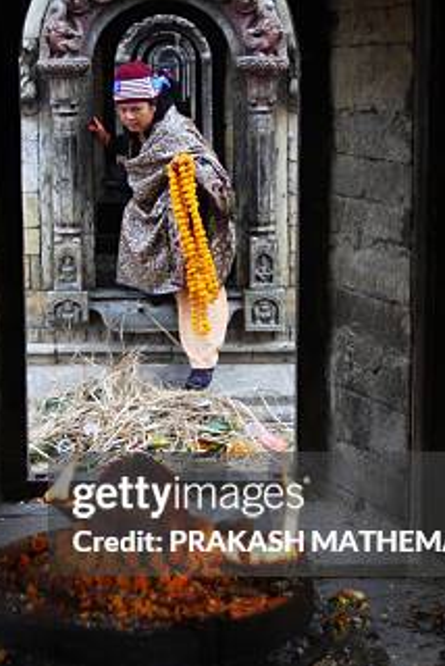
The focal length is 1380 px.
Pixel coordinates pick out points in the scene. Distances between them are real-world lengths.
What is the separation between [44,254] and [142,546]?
8.47 metres

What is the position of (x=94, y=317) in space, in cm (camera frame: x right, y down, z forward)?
(-109, -13, 1180)

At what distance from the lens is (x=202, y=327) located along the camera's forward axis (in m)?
9.63

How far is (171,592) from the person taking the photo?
3.44 meters

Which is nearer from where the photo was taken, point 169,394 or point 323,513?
point 323,513

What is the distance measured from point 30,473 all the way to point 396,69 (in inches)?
108

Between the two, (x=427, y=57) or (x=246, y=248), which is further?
(x=246, y=248)

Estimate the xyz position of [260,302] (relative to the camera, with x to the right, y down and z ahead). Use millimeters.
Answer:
(320, -252, 11588)

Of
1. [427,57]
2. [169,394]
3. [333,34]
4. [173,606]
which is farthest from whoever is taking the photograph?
[169,394]

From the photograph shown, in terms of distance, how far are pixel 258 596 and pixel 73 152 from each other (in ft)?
28.5

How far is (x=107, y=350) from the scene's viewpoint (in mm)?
11198

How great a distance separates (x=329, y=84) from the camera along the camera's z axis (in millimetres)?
6729

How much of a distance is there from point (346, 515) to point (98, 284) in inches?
235

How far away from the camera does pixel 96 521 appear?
3609mm

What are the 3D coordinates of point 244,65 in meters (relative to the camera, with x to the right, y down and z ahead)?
(0.18, -2.20, 11.37)

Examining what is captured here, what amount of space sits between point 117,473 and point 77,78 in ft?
27.2

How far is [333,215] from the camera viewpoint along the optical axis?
6.76 metres

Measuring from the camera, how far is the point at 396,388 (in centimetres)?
620

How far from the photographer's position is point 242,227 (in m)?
11.8

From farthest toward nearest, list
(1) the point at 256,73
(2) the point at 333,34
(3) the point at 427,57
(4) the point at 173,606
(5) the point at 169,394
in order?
(1) the point at 256,73 → (5) the point at 169,394 → (2) the point at 333,34 → (3) the point at 427,57 → (4) the point at 173,606

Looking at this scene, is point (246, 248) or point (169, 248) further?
point (246, 248)

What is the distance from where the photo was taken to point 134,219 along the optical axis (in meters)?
10.1

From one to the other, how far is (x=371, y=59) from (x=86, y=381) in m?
4.06
